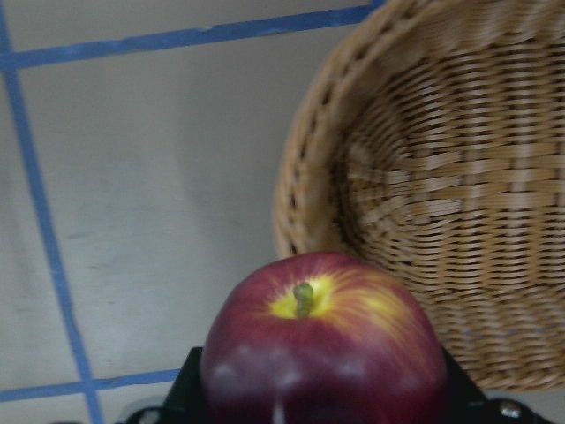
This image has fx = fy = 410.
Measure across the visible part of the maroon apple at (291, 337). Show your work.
Actual size ≈ 7.5 cm
Edges: (207, 337), (436, 337)
Size in pixels = 436 - 207 = 229 px
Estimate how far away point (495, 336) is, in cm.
27.5
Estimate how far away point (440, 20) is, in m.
0.212
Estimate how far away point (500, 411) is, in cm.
10.3
